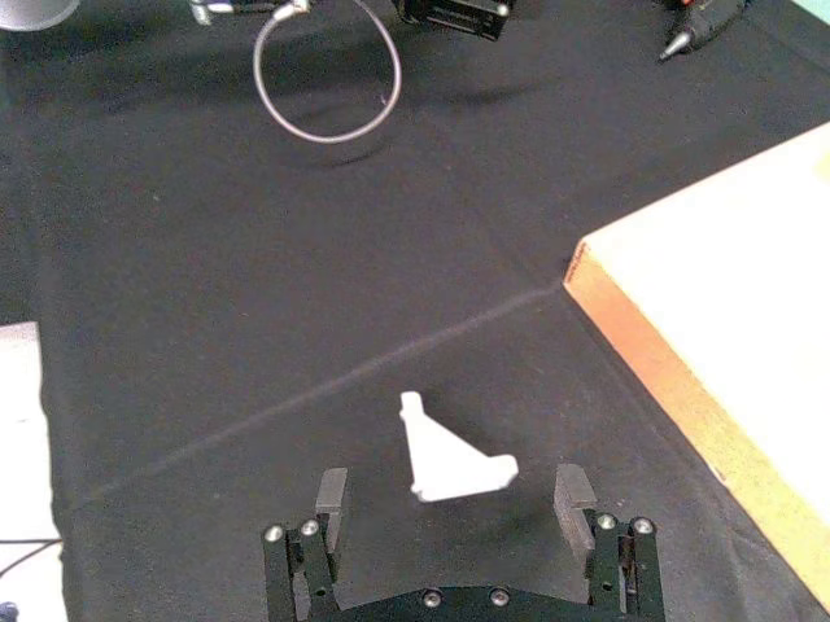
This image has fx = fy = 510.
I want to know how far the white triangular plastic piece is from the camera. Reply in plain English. Close to 7.8 inches.
